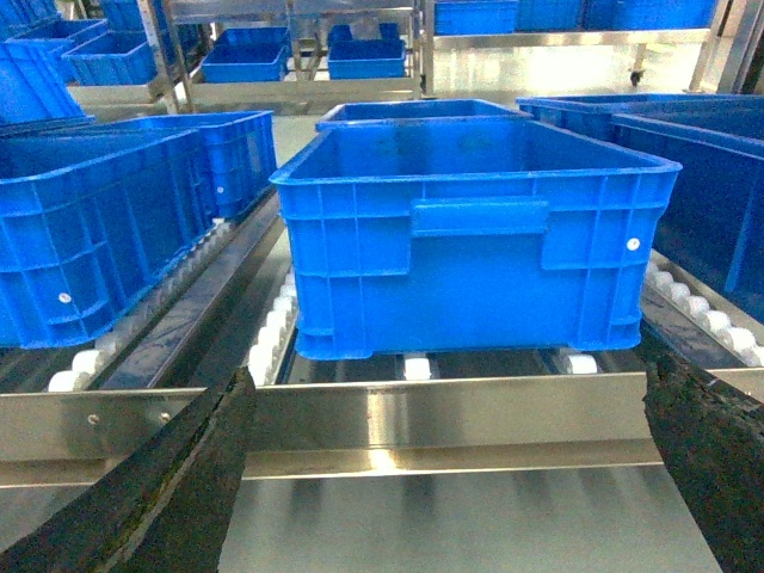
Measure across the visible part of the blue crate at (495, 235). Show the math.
Physical span ≈ 29.0 cm
Opposite edges: (291, 242), (653, 230)
Span in the image = √((653 − 291)² + (242 − 230)²) = 362 px
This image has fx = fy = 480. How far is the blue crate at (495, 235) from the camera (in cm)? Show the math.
Distance = focal length × physical span / span in the image = 480 × 29.0 / 362 = 38.5 cm
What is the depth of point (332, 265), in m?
0.383
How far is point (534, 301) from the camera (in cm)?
40.1
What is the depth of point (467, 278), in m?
0.387
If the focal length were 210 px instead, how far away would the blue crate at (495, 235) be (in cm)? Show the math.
Distance = focal length × physical span / span in the image = 210 × 29.0 / 362 = 16.8 cm
